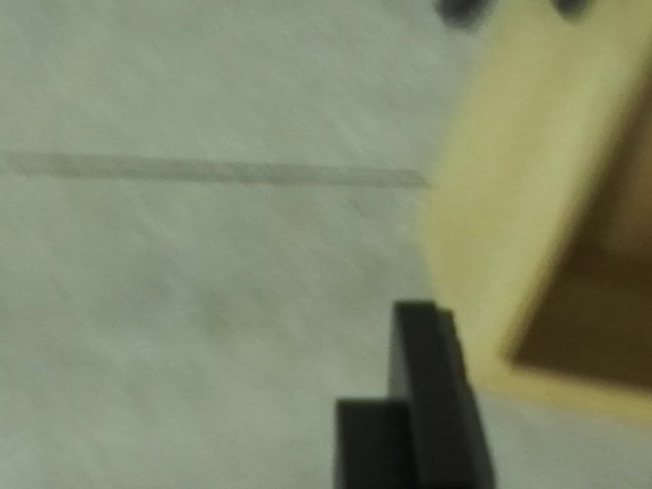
Relative to the camera, pixel (377, 434) sits at a depth of 13.2 cm.
Comparing pixel (291, 19) and pixel (584, 117), the more distant object is pixel (291, 19).
The distance from the camera to pixel (559, 314) is 26.9 cm.
The image puts pixel (190, 286) at a depth of 40.2 cm.
The distance between the lens and pixel (163, 33) is 35.4 cm.
Pixel (18, 122) is at a depth of 36.3 cm.
In the real scene, pixel (377, 434) and pixel (559, 314) are separated by 14.5 cm, point to point.
